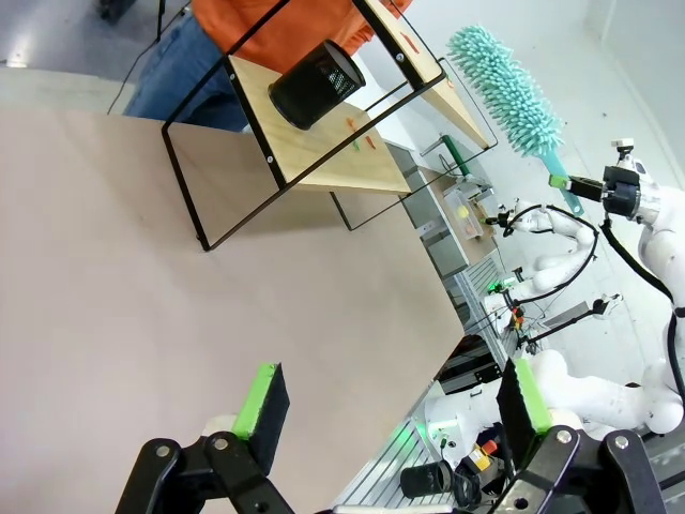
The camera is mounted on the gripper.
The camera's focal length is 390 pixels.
- Which lies at a shorter distance from the camera: the surface at (48, 47) or the surface at (588, 351)?
(1) the surface at (48, 47) (2) the surface at (588, 351)
- (1) the surface at (48, 47)
- How far away from the viewer does the surface at (125, 147) sit?
(1) 163.9 centimeters (2) 106.2 centimeters (3) 68.8 centimeters (4) 44.6 centimeters
- (4) 44.6 centimeters
- Is the surface at (94, 380) or is the surface at (368, 353) the farther one from the camera?
(1) the surface at (94, 380) (2) the surface at (368, 353)
- (2) the surface at (368, 353)
